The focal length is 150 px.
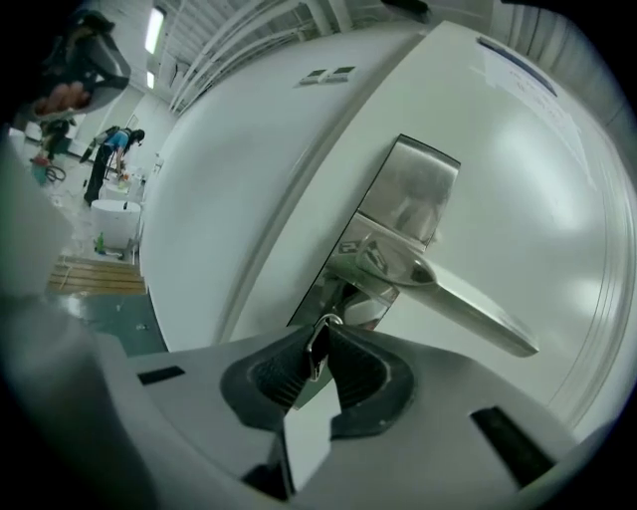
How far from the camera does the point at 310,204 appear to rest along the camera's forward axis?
14.8 cm

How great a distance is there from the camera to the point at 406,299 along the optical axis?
117 millimetres

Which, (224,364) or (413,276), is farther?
(413,276)

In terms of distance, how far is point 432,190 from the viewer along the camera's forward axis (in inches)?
4.35

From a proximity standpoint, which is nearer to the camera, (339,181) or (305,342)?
(305,342)

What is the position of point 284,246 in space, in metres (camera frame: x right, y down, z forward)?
(-0.037, -0.006, 0.154)

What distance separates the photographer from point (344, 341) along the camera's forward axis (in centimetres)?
8.3

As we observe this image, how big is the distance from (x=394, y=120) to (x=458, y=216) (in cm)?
12.6

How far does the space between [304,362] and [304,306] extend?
5.4cm

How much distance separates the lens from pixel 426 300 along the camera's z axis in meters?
0.112

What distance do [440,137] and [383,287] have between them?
0.553 ft

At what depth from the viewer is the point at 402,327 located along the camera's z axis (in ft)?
0.381

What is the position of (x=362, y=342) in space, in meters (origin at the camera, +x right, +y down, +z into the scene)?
(0.024, 0.050, 0.075)

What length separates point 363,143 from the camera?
5.33 inches

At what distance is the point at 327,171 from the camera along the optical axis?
0.476 feet

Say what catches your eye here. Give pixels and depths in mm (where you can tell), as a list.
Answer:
- key [317,345]: 98 mm
- handle [438,290]

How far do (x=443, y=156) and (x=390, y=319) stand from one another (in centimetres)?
16.4

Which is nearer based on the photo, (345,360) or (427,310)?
(345,360)
